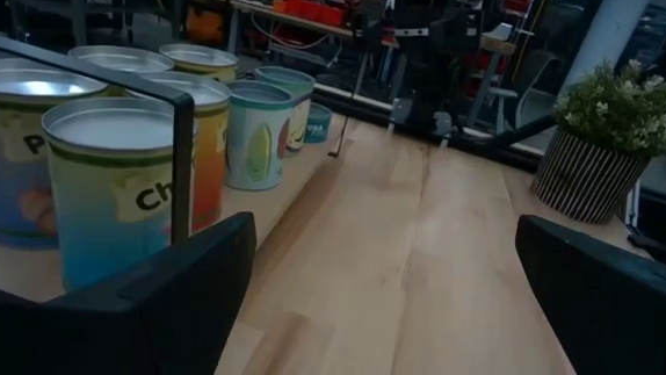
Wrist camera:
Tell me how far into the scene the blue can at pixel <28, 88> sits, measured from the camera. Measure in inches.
7.6 inches

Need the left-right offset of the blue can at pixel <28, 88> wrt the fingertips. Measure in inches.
7.2 inches left

